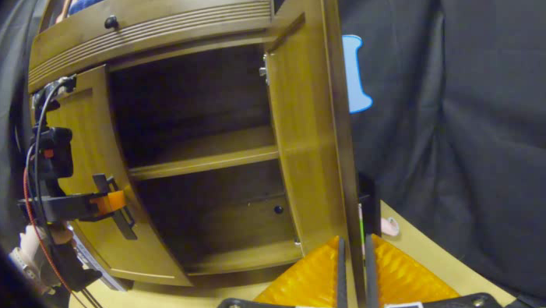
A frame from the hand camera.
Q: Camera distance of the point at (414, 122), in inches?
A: 34 in
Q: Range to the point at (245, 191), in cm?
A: 80 cm
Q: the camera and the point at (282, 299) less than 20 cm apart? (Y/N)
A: Y
